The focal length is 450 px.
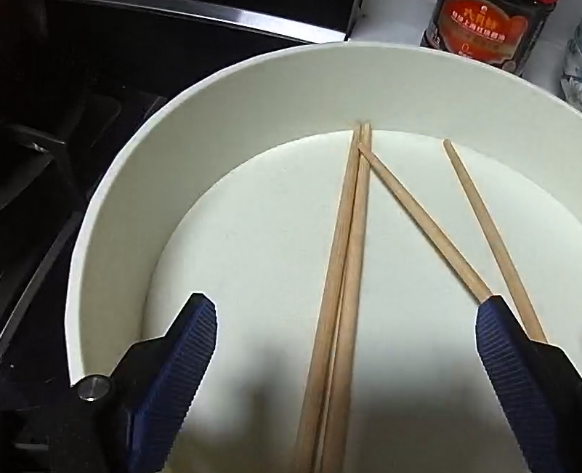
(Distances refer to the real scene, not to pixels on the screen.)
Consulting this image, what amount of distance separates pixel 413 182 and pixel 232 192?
101 millimetres

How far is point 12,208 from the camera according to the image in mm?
193

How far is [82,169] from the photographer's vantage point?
0.245 m

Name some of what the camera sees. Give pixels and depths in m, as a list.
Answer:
- wide white dish [115,209]: 0.153 m

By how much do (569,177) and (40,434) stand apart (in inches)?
11.21

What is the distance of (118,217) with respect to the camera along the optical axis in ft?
0.511

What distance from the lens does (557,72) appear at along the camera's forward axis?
376 millimetres

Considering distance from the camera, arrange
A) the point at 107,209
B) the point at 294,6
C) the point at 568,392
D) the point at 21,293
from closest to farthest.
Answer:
the point at 568,392, the point at 107,209, the point at 21,293, the point at 294,6

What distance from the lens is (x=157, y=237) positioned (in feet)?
0.634

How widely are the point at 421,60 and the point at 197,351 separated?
205 mm

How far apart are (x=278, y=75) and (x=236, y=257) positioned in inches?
3.64

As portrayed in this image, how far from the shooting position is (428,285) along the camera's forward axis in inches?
8.04

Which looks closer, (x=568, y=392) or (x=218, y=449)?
(x=568, y=392)

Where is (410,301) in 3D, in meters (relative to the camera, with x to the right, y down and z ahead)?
(0.055, 0.031, 0.199)

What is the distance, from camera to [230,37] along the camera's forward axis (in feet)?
1.213

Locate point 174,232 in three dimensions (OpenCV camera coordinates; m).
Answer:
(-0.055, -0.001, 0.206)

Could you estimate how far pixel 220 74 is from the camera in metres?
0.191

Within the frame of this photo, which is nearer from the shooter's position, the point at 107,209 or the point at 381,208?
the point at 107,209
